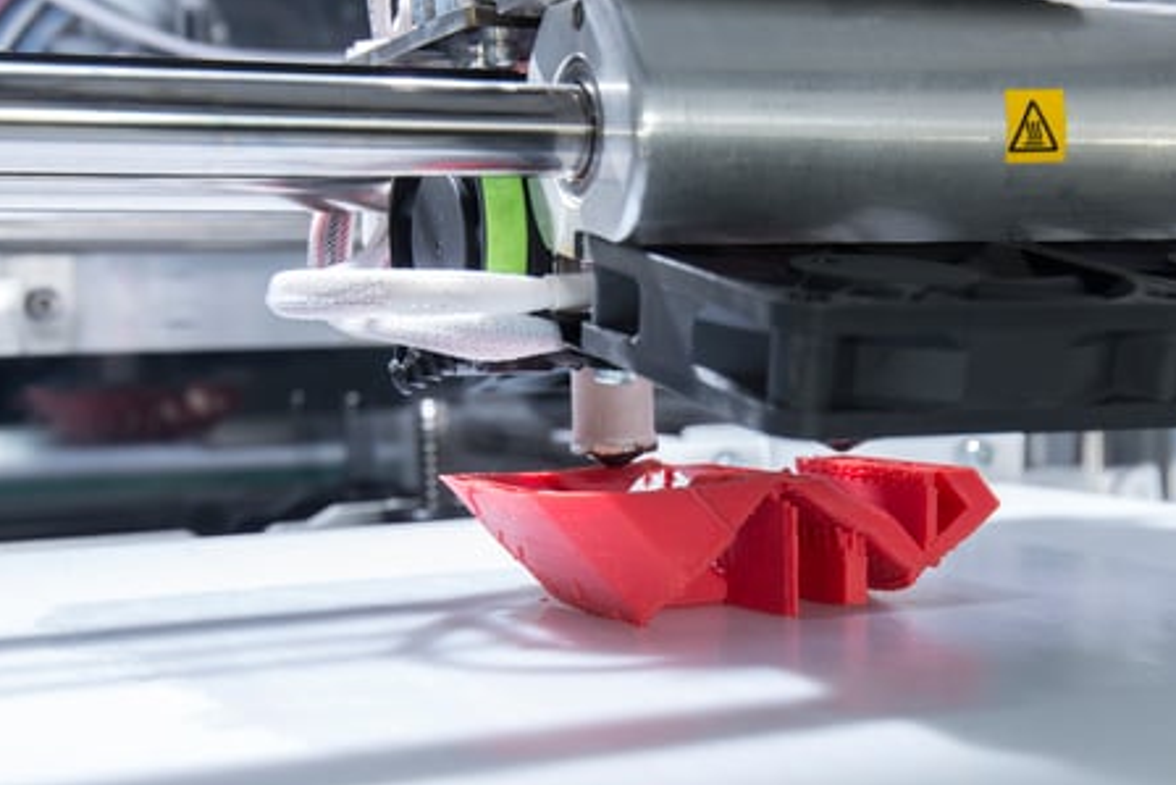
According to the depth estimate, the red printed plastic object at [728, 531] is 28.9 centimetres from the camera.
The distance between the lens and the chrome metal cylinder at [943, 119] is 27.1 centimetres.
